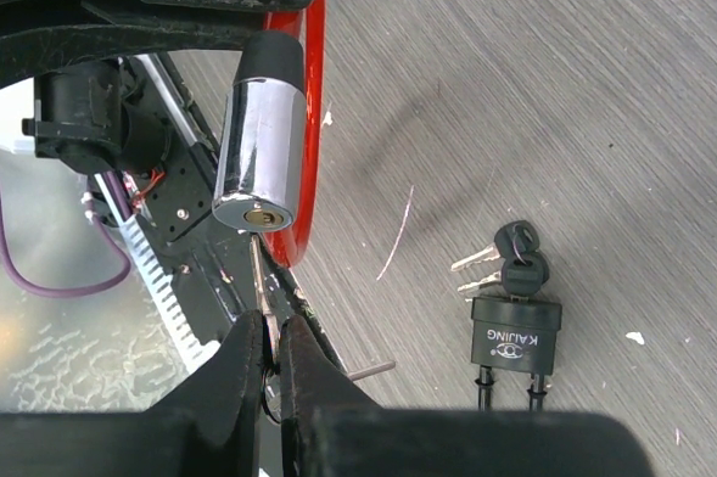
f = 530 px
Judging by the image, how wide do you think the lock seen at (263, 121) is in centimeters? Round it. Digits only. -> 2
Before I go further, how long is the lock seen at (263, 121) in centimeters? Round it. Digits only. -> 6
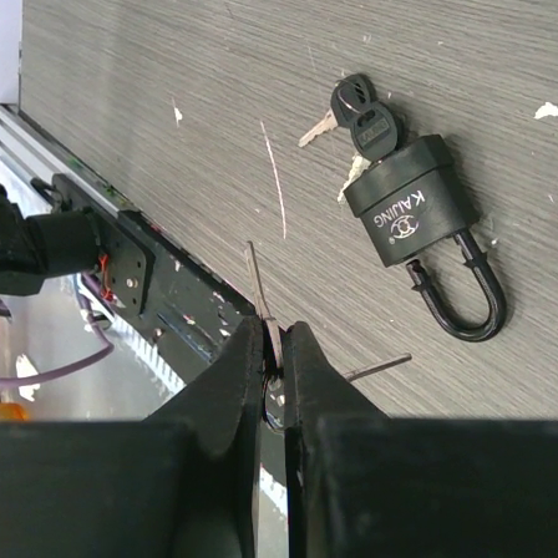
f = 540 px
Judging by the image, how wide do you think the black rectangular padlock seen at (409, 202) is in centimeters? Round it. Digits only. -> 5
